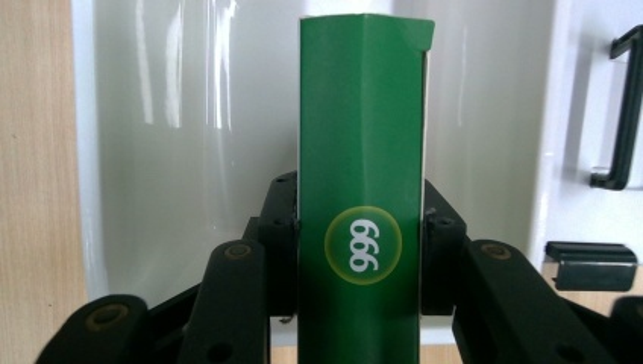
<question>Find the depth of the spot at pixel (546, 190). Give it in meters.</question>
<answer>0.241 m</answer>
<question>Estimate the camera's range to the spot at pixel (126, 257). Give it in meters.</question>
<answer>0.134 m</answer>
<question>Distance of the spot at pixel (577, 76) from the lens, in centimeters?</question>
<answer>23.5 cm</answer>
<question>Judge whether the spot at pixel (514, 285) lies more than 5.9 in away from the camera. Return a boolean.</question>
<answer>false</answer>
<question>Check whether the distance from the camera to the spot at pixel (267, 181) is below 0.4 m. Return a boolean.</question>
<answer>true</answer>
